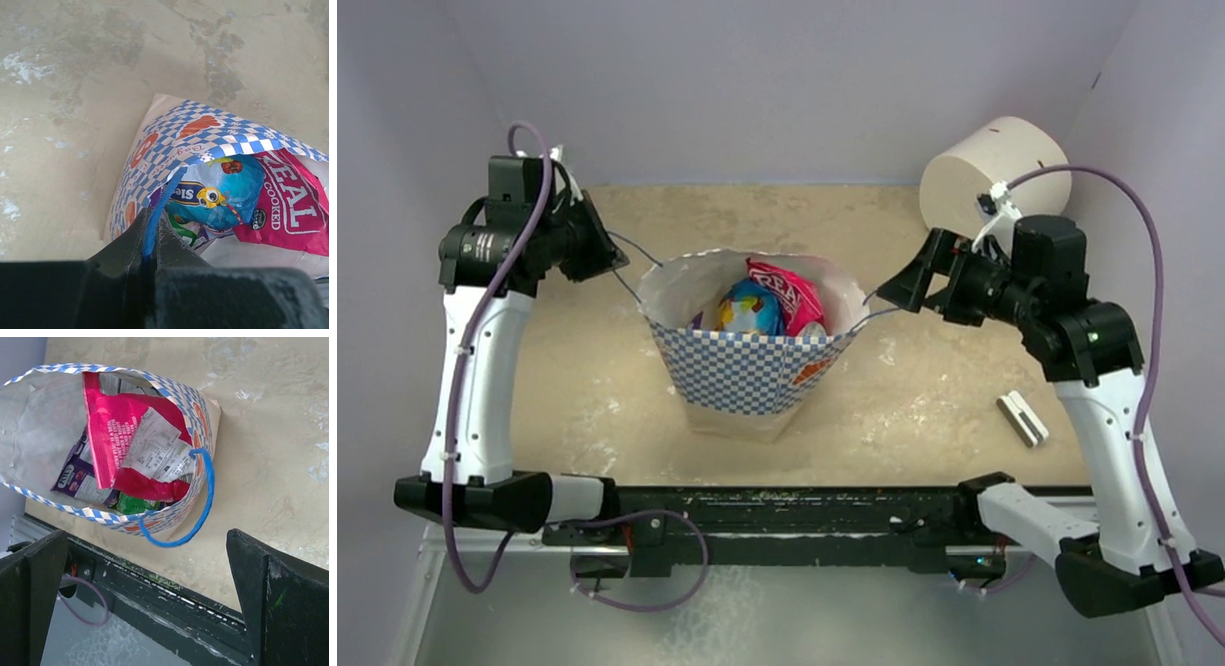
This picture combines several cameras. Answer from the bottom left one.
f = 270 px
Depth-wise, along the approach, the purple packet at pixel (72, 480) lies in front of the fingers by 23.7cm.
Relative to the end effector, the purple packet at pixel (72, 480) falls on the left.
